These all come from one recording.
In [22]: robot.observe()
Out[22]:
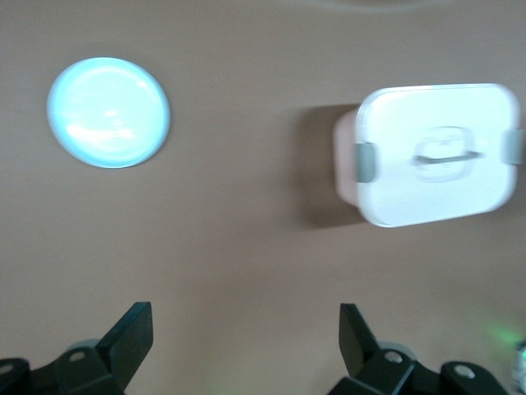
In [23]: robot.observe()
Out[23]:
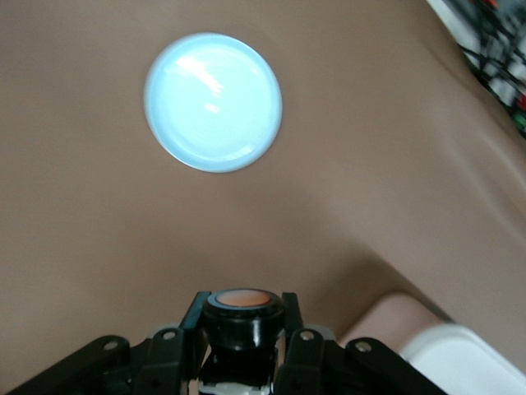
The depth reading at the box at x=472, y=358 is 423 mm.
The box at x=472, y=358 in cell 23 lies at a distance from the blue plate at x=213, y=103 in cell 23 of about 500 mm.
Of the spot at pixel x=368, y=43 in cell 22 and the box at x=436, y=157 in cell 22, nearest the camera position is the box at x=436, y=157 in cell 22.
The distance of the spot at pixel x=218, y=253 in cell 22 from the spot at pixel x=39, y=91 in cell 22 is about 421 mm.
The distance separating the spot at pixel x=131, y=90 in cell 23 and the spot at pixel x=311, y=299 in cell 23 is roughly 437 mm.
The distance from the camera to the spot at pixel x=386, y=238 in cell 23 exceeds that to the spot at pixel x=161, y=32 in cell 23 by 103 mm.
